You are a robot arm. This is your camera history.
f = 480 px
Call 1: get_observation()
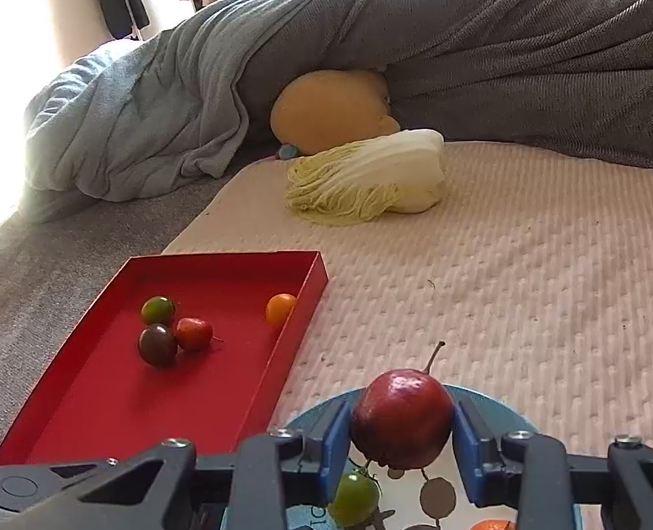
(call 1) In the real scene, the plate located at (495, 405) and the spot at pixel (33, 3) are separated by 248.2 cm, point to point.
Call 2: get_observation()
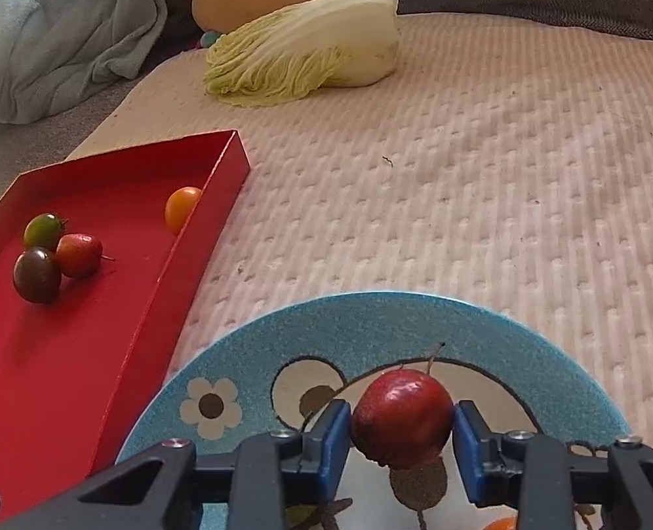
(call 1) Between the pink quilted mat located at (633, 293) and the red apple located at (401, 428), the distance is 30.9 cm.
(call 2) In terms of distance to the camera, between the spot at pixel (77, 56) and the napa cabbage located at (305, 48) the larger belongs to the spot at pixel (77, 56).
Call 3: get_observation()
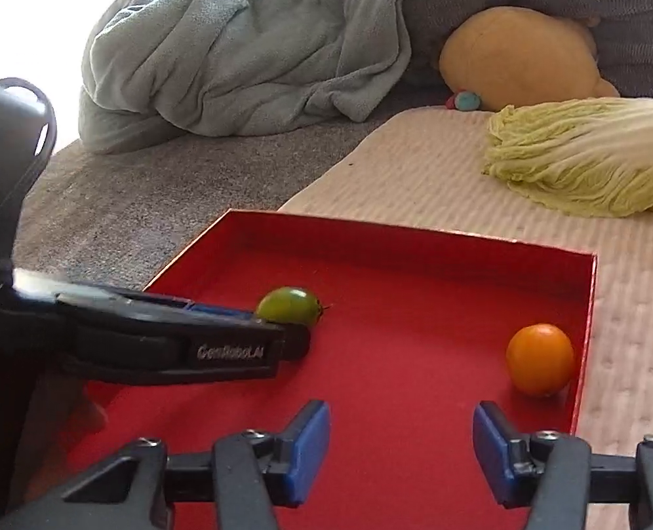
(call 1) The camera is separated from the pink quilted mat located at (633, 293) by 33.7 cm.
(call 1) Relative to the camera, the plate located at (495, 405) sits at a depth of 27.0 cm.
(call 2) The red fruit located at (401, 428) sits 12.5 cm from the camera.
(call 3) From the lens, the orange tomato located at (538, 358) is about 19.3 cm away.
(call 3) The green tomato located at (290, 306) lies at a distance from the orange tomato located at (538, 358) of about 13.0 cm.
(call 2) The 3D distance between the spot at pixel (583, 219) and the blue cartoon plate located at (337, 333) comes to 14.3 cm.
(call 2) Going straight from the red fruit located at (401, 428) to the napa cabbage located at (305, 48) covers 33.6 cm.
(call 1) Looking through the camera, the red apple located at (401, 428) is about 12.5 cm away.
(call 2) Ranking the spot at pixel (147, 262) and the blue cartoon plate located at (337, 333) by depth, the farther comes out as the spot at pixel (147, 262).
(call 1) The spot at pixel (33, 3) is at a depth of 174.5 cm.
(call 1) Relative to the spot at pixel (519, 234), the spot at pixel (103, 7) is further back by 173.1 cm.
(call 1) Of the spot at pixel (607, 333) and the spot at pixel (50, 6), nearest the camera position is the spot at pixel (607, 333).
